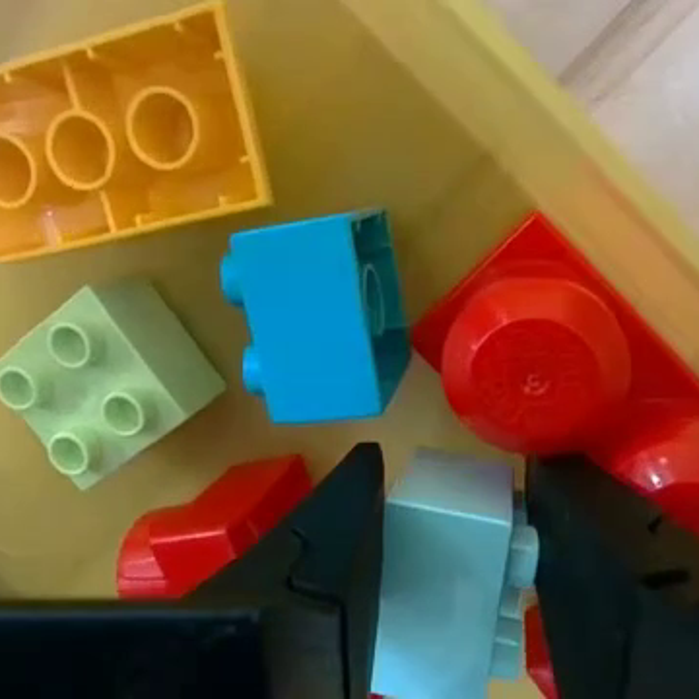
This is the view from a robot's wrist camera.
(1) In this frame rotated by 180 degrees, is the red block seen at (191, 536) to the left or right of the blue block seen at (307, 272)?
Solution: right
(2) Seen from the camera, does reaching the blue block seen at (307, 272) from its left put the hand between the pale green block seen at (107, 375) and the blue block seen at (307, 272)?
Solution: yes
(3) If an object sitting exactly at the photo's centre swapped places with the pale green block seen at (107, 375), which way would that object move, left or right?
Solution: left
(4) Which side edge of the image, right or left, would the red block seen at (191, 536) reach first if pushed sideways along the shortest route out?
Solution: left
